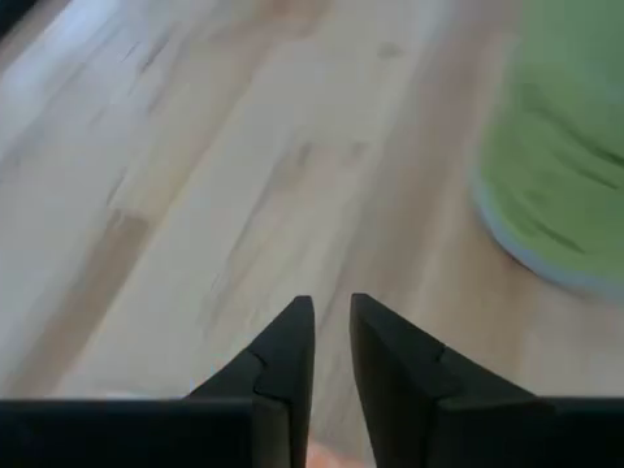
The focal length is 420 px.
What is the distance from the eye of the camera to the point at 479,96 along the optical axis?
22.8cm

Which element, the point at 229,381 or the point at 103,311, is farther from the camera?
the point at 103,311

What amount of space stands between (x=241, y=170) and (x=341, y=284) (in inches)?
3.36

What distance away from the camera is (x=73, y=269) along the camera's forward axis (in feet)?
0.690

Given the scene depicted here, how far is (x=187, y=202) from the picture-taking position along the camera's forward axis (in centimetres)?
22.1

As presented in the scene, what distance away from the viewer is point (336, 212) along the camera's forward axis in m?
0.205

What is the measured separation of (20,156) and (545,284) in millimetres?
299

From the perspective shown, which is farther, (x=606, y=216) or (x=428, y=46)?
(x=428, y=46)

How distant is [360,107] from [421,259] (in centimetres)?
9.7

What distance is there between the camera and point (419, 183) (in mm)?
207

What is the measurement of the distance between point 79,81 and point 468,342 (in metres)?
0.292

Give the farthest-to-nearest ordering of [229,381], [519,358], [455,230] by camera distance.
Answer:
[455,230] > [519,358] > [229,381]

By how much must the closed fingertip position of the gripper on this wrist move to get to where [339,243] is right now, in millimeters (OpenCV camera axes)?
(7, -16, 87)

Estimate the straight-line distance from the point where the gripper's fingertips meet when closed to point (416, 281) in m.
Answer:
0.083

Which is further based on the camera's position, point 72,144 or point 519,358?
point 72,144

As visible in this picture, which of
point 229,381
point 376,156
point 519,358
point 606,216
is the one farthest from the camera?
point 376,156

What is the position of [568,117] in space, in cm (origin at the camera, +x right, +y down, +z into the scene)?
(6.9, -3.2, 11.6)

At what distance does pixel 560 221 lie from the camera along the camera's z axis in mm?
142

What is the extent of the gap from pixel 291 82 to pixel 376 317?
0.199 meters

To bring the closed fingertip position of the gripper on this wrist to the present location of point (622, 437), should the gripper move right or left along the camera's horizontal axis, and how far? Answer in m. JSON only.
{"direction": "right", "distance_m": 0.021}

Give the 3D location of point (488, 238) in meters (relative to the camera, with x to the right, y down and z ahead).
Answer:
(0.077, 0.002, 0.188)

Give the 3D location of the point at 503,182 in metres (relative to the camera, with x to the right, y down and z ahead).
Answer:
(0.073, -0.020, 0.163)

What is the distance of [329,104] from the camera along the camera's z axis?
9.48 inches

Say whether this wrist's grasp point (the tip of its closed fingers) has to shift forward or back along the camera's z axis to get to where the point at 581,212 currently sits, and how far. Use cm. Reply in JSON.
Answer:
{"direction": "forward", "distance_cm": 2.2}

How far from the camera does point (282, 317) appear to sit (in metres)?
0.089

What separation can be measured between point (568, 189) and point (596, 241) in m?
0.022

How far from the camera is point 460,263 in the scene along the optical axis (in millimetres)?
184
